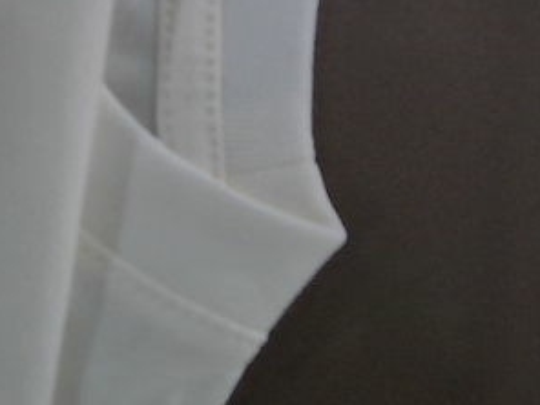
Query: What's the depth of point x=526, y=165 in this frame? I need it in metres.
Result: 0.167 m
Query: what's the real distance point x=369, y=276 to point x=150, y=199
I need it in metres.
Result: 0.044 m
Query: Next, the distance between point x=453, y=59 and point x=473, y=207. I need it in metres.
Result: 0.028 m
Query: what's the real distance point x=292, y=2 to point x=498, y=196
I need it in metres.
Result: 0.054 m
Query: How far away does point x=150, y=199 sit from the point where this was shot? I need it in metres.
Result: 0.143 m
